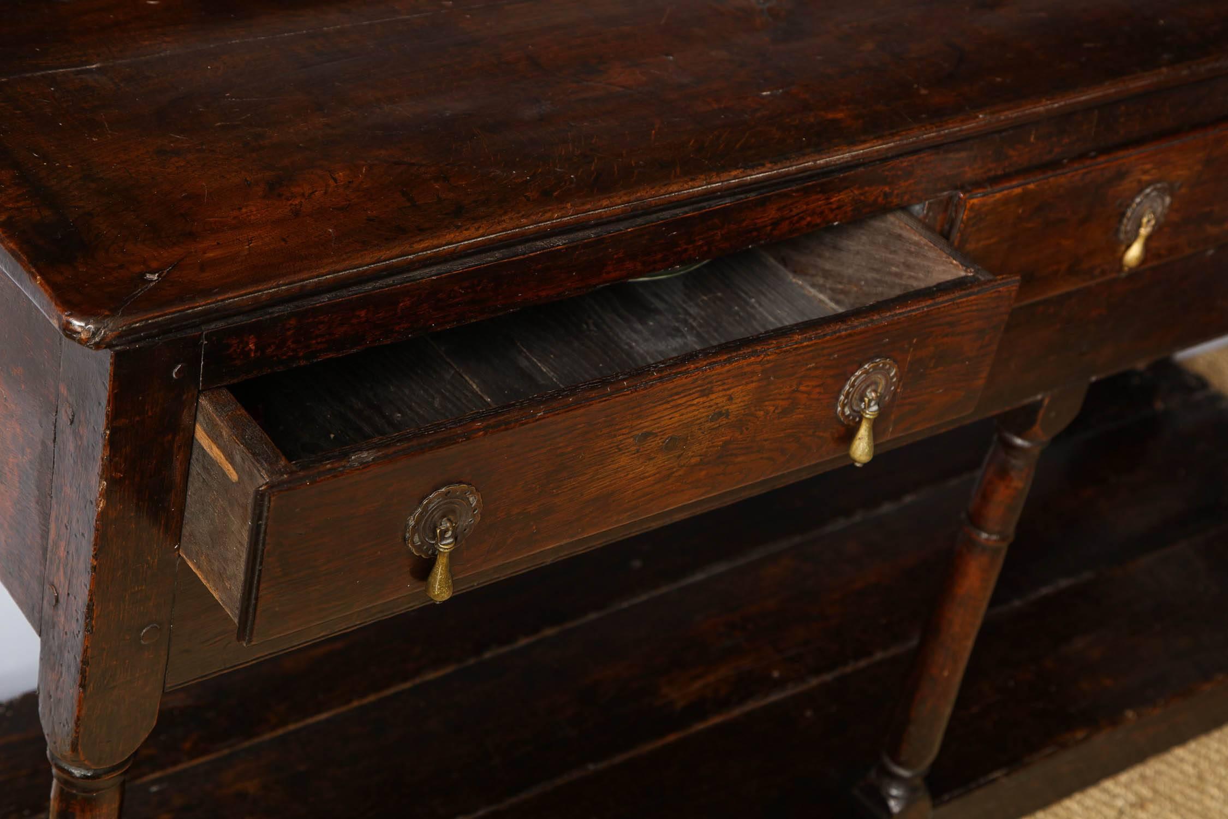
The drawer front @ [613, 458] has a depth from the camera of 1.4 metres.
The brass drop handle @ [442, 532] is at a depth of 1.4 metres.
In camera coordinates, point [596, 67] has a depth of 1.6 metres.
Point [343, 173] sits 1.4 metres from the camera.
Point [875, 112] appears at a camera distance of 1.6 metres.
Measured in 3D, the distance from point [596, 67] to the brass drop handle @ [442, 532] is 0.4 metres.
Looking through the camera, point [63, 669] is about 1.4 metres away.
